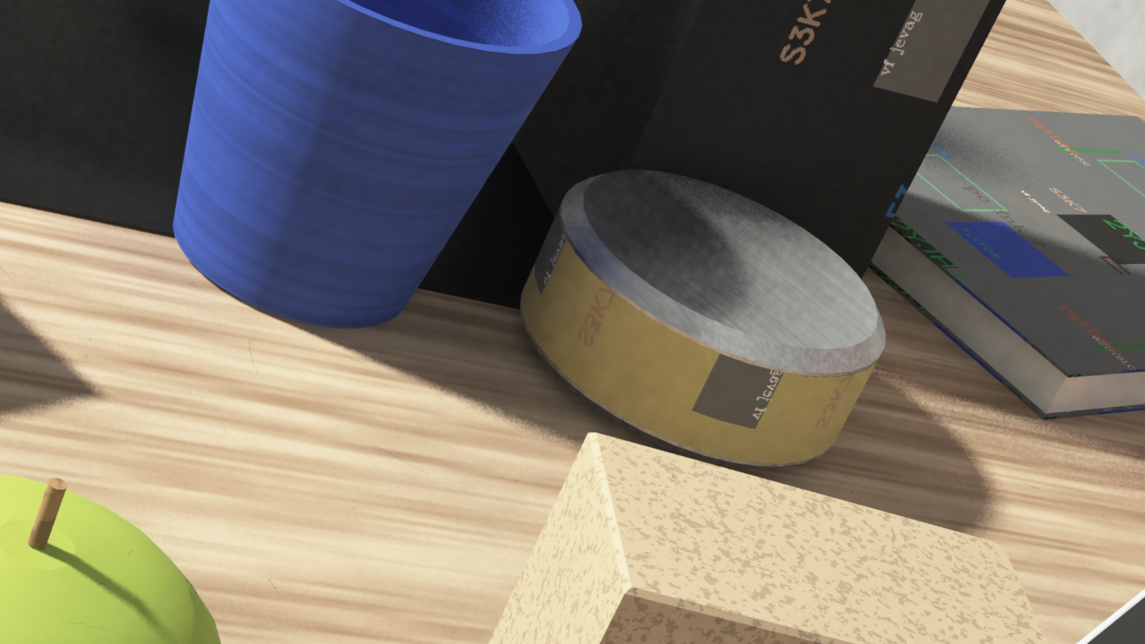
[INFO] camera range to the book near x=1032, y=252: 27.4 inches
[INFO] depth of the can near x=701, y=319: 20.5 inches
[INFO] farther item, pixel x=1028, y=122 vs pixel x=711, y=620: pixel x=1028, y=122
[INFO] viewer distance to pixel x=1142, y=299: 27.5 inches
[INFO] lens-to-pixel x=870, y=383 distance: 24.1 inches
[INFO] spatial distance the book near x=1032, y=252 to the can near x=701, y=319: 8.2 inches
